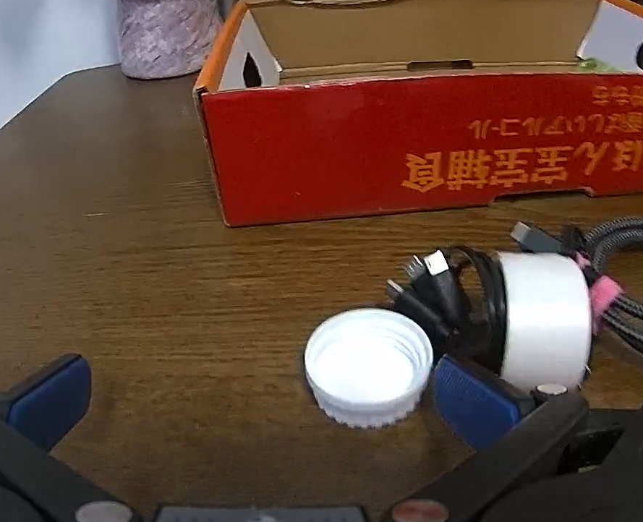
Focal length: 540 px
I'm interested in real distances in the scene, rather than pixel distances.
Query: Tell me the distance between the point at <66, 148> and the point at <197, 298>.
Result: I get 226 millimetres.
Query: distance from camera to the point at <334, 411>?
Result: The camera is 169 millimetres from the point at <334, 411>.
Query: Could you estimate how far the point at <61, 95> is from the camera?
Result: That's 483 millimetres.
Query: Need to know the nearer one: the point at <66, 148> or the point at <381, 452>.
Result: The nearer one is the point at <381, 452>.
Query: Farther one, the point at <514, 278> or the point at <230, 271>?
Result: That's the point at <230, 271>.
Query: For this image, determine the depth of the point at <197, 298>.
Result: 225 millimetres from the camera.
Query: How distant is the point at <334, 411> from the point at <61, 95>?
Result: 464 millimetres or so.
